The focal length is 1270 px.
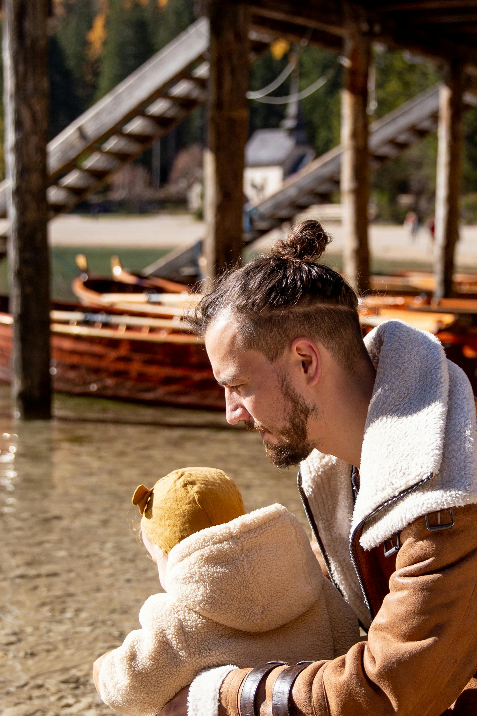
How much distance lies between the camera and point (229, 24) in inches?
534

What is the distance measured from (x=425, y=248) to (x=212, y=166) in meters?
36.4

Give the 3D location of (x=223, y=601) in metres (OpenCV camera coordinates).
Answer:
(-0.03, 0.52, 2.69)

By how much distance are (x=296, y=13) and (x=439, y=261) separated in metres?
5.93

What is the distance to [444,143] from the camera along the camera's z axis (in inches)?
765

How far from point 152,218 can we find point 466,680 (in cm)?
7330

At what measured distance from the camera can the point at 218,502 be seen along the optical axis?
9.42ft

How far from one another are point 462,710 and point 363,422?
2.03 feet

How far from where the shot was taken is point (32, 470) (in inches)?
399

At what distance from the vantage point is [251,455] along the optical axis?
34.9 feet

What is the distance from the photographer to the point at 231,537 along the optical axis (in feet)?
8.85

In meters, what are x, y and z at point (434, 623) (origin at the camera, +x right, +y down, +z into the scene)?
(0.36, 0.49, 2.29)

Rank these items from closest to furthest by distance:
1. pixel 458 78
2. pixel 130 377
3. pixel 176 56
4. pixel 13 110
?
pixel 13 110 < pixel 130 377 < pixel 176 56 < pixel 458 78

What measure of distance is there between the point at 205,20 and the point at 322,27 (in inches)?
83.7

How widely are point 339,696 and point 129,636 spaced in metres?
0.52

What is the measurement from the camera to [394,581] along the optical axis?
234 centimetres

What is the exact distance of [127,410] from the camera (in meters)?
12.9

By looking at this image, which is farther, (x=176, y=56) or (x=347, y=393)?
(x=176, y=56)

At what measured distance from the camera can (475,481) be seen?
233cm

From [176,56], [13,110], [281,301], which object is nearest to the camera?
[281,301]

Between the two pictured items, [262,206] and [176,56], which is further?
[262,206]

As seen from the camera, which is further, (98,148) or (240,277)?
(98,148)

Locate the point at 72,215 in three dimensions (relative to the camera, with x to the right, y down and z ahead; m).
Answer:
(-9.79, -8.44, 76.10)
